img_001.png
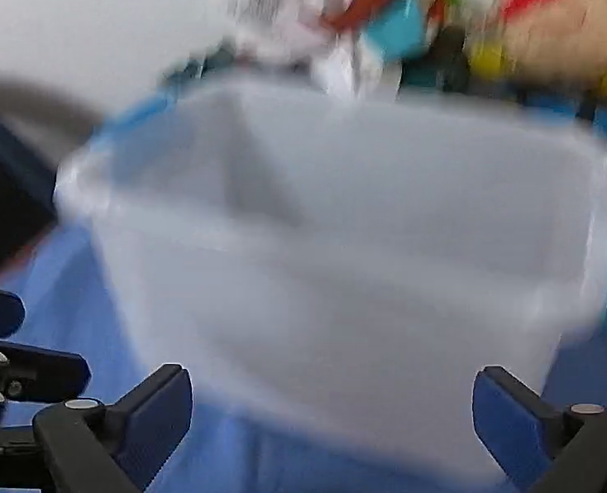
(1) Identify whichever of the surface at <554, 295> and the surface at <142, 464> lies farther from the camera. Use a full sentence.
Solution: In this photo, of the surface at <554, 295> and the surface at <142, 464>, the more distant one is the surface at <554, 295>.
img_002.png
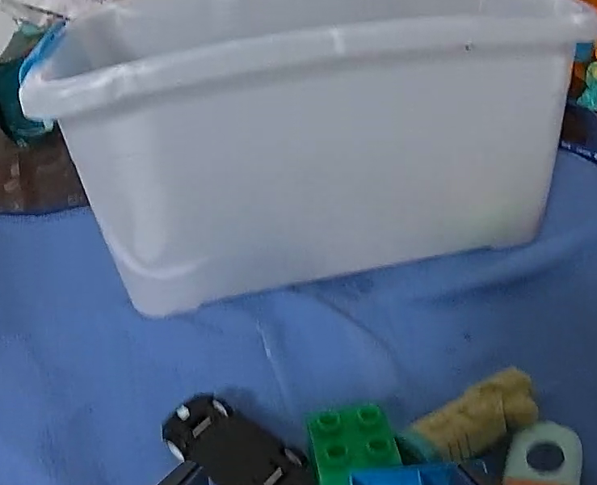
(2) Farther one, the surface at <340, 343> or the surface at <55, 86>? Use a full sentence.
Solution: Looking at the surface at <340, 343> and the surface at <55, 86>, the one further back is the surface at <340, 343>.
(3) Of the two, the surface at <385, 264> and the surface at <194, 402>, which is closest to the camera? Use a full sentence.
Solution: Of the surface at <385, 264> and the surface at <194, 402>, the shallower in depth is the surface at <194, 402>.
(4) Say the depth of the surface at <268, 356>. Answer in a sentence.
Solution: The camera's distance to the surface at <268, 356> comes out to 274mm.
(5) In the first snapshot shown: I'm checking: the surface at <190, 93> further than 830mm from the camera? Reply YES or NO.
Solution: NO
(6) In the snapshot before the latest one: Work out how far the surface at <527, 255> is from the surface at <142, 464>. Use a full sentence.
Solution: The 3D distance between the surface at <527, 255> and the surface at <142, 464> comes to 327mm.
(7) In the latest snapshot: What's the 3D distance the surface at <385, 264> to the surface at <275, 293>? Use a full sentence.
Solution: As the crow flies, the surface at <385, 264> to the surface at <275, 293> is 60mm.
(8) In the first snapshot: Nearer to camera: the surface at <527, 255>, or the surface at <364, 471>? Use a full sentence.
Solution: In the depth comparison of the surface at <527, 255> and the surface at <364, 471>, the closer one is the surface at <364, 471>.
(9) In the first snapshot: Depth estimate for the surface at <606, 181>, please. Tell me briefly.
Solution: From the lens, the surface at <606, 181> is about 289mm away.
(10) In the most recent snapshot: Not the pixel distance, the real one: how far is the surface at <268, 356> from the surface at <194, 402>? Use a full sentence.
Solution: In the real scene, the surface at <268, 356> and the surface at <194, 402> are separated by 51mm, point to point.
